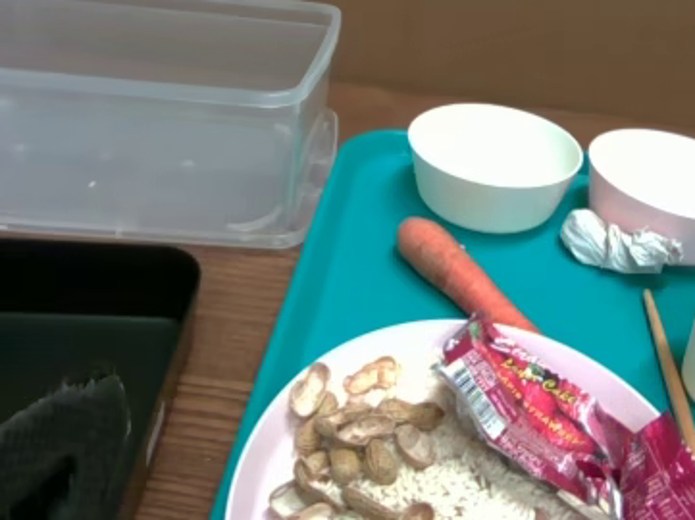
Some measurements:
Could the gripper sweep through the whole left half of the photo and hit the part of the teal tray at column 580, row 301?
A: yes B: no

B: no

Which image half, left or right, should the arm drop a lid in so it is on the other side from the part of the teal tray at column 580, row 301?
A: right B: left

B: left

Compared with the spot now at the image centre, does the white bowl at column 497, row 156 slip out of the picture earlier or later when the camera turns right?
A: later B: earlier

A: later

